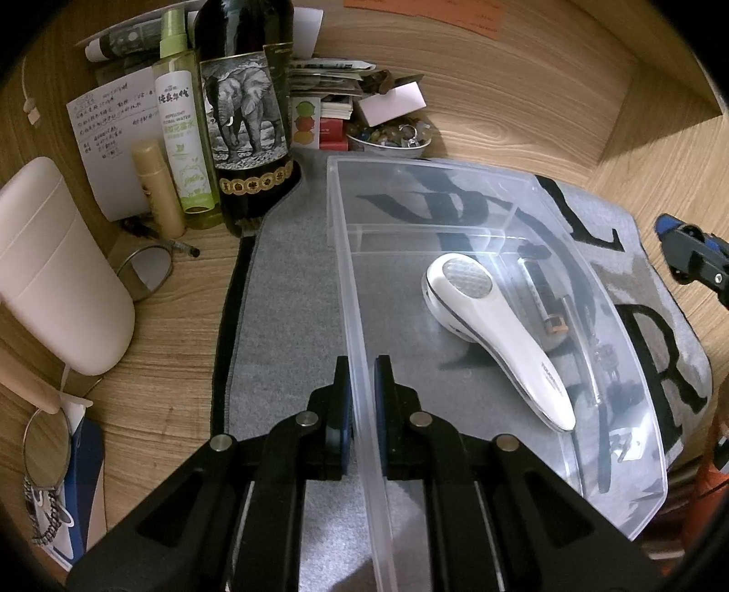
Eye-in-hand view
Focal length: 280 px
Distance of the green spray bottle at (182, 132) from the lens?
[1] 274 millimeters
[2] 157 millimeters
[2]
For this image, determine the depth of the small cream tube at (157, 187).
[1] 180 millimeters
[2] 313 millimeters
[1]
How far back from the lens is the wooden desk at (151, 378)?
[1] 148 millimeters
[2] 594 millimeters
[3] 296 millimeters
[1]
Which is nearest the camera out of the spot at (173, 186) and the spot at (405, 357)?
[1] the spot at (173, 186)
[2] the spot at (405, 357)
[2]
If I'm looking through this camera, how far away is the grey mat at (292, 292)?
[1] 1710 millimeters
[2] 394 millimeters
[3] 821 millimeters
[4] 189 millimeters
[4]
